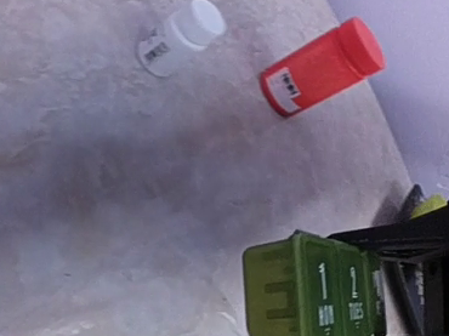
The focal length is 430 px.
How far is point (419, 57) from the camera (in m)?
0.605
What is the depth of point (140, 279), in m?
0.236
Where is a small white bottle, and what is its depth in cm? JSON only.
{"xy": [188, 30], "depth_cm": 25.7}
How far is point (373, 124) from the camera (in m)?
0.558
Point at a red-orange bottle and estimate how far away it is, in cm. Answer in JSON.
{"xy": [345, 55], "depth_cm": 31.7}
